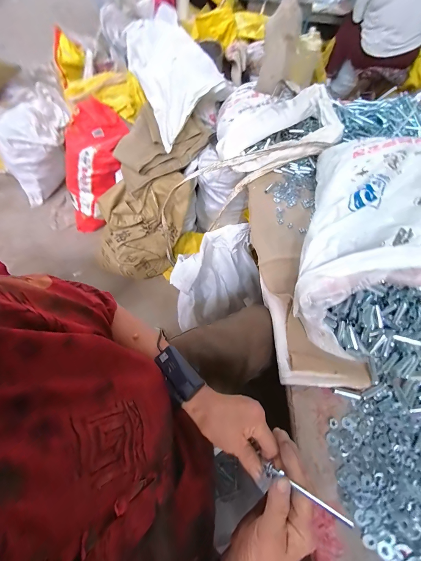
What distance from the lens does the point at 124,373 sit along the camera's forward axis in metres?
0.256

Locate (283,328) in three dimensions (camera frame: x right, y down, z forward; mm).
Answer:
(141, 94, 485)

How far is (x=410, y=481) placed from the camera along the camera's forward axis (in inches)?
14.11

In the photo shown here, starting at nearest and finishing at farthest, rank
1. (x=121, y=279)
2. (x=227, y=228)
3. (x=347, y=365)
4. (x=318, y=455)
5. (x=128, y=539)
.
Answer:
(x=128, y=539) < (x=318, y=455) < (x=347, y=365) < (x=227, y=228) < (x=121, y=279)

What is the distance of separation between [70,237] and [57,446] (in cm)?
124.1

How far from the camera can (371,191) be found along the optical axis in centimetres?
48.4

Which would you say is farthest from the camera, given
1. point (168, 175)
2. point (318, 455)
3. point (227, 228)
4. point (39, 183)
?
point (39, 183)

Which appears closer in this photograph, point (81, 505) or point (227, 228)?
point (81, 505)

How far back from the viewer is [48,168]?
120.7 cm

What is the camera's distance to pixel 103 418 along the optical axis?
0.215 metres

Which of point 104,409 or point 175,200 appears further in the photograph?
point 175,200

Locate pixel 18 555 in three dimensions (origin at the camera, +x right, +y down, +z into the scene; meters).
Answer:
(-0.104, 0.149, 0.136)

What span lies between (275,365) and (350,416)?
0.460ft

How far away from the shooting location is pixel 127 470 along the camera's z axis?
21.9 cm

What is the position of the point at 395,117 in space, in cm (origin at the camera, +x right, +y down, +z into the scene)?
(58.0, -51.0, 78.4)

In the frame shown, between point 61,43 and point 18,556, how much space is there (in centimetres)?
188.1

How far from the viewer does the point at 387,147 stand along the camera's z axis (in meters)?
0.549

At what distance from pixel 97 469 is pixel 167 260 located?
2.981 ft

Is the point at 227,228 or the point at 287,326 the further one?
the point at 227,228

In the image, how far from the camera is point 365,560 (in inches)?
12.78

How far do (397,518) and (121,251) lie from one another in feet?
3.288

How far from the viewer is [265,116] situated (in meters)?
0.722

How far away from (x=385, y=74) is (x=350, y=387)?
7.858 ft
